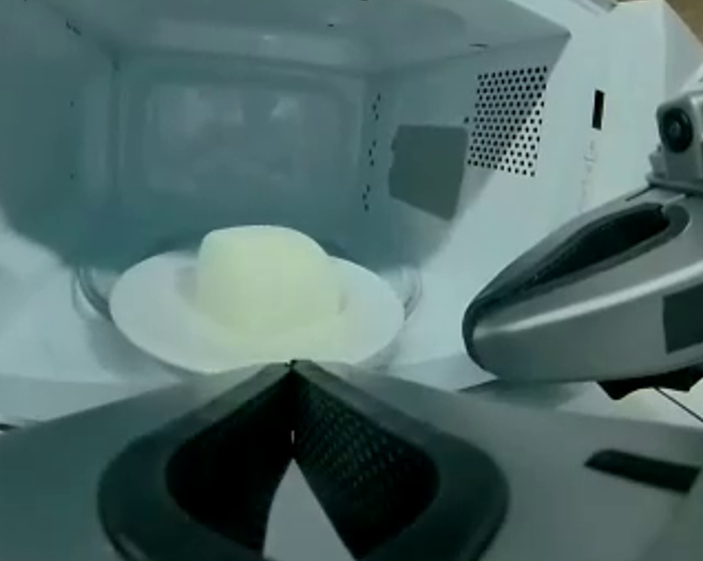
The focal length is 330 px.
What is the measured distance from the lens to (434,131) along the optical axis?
0.845ft

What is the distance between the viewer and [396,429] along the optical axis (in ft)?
0.248

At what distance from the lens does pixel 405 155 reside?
0.295 meters

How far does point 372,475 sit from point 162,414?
0.053 m

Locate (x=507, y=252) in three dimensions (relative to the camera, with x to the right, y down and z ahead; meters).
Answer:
(0.100, -0.015, 0.212)

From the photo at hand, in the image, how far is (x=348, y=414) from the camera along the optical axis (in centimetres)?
8.9

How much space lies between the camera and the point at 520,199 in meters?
0.200

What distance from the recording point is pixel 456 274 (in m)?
0.255

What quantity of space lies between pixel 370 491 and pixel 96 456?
0.214 feet

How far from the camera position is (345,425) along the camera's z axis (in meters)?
0.089

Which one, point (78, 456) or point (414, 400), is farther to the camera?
point (414, 400)

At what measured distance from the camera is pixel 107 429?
6.3 centimetres

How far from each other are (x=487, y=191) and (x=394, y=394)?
0.580ft

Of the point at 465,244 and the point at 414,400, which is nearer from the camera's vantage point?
the point at 414,400

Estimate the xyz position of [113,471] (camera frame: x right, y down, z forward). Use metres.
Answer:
(-0.043, 0.040, 0.053)

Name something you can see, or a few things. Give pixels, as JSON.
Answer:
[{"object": "pale bun", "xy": [257, 277]}, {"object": "white plate", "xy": [155, 310]}]

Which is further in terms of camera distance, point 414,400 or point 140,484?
point 414,400

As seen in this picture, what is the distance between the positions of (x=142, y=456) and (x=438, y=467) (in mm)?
58
